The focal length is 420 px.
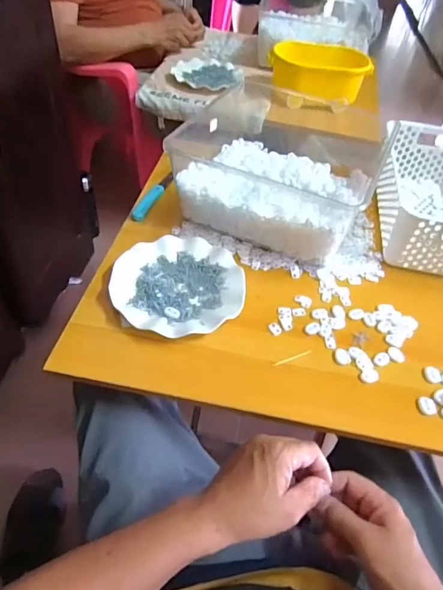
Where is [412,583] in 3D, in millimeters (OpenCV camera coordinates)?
(157, 238, 347)

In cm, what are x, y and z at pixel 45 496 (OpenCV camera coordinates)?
(-32.5, 37.4, 78.0)

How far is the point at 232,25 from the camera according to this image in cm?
217.3

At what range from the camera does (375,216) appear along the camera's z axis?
74.9cm

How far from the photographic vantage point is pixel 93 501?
0.48 metres

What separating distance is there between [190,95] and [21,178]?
0.44 meters

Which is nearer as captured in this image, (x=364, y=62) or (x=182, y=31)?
(x=364, y=62)

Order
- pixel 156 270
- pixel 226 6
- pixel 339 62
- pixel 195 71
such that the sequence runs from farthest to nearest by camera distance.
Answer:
pixel 226 6
pixel 195 71
pixel 339 62
pixel 156 270

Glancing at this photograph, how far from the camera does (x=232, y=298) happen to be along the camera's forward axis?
58.5 cm

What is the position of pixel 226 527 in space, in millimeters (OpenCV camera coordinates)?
(4, 195, 353)

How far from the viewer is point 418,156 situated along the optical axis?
2.661ft

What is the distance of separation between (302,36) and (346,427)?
116.9 centimetres

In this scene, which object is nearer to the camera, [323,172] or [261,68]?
[323,172]

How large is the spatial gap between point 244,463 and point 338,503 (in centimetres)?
11.2

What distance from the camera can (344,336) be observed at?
569 mm

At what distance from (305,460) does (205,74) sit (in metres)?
1.01

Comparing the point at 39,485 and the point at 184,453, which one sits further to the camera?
the point at 39,485

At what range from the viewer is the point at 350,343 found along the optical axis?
564 millimetres

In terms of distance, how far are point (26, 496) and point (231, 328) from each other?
54.9 centimetres

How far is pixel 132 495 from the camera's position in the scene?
0.46 m

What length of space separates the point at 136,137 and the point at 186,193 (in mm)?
737

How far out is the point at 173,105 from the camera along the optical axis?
1.01m

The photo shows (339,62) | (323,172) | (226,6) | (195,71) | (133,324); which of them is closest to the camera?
(133,324)
